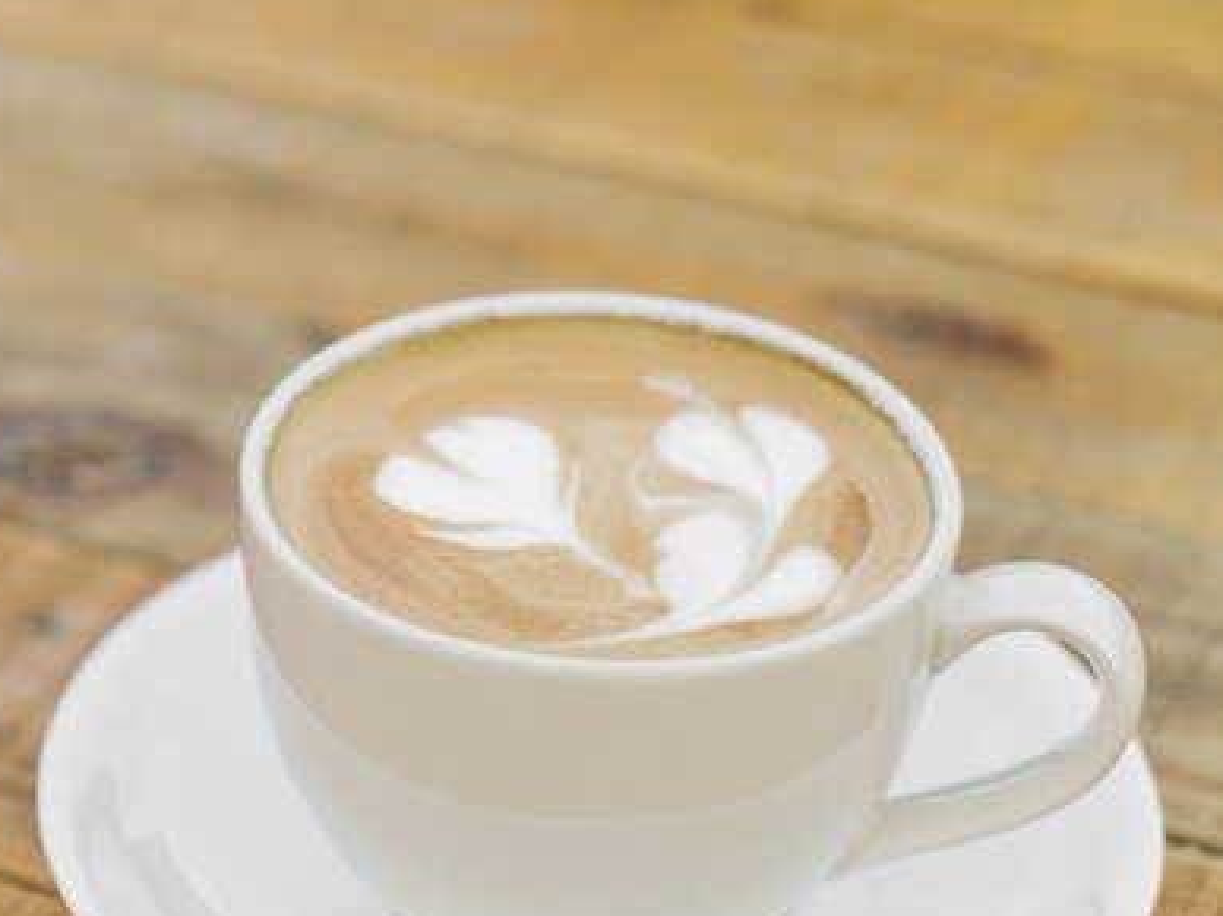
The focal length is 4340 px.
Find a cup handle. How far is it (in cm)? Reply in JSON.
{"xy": [1041, 772], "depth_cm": 57.3}
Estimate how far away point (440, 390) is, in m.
0.608
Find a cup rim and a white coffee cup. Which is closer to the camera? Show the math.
Cup rim: at (602, 307), depth ≈ 61.9 cm
White coffee cup: at (658, 740), depth ≈ 54.6 cm
Depths: 54.6 < 61.9
Closer to the camera: white coffee cup
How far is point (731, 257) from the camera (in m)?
0.773
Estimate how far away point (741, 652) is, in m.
0.546
